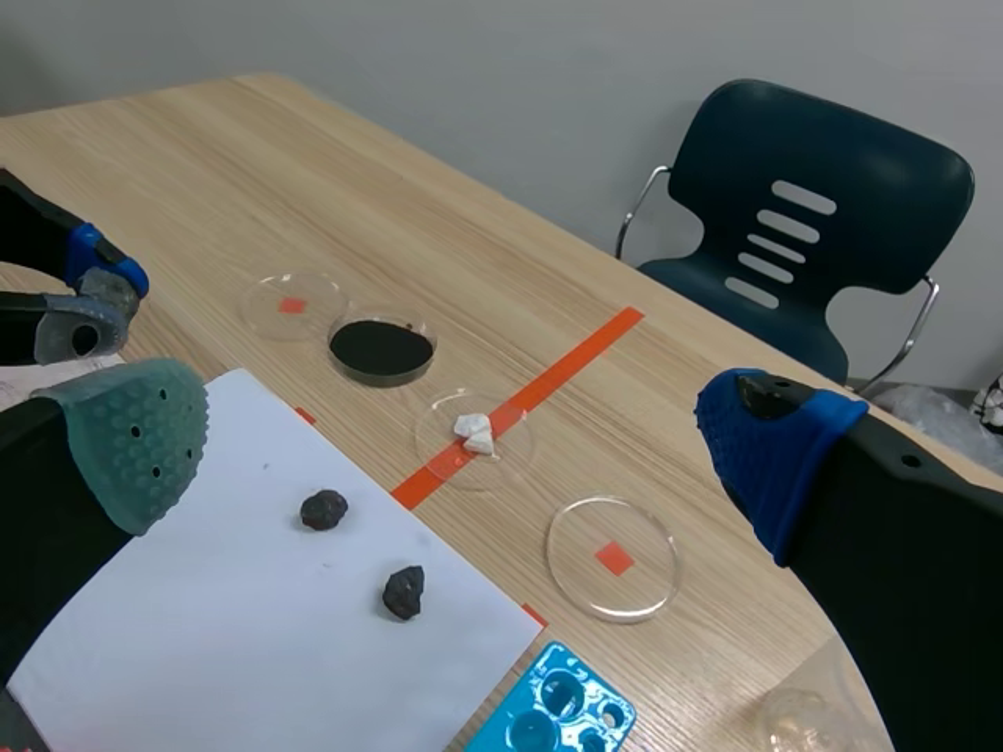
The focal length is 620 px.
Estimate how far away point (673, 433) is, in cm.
50.0
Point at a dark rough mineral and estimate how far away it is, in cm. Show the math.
Position in the image: (405, 586)
Endpoints: (399, 617), (406, 568)
Apparent size = √((406 - 399)² + (617 - 568)²) = 49 px
Actual size ≈ 2.8 cm
Depth = focal length × actual size / apparent size = 620 × 2.8 / 49 = 35.4 cm
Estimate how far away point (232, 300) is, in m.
0.523
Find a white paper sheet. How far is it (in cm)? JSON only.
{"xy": [235, 633], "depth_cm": 33.4}
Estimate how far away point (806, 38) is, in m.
1.018
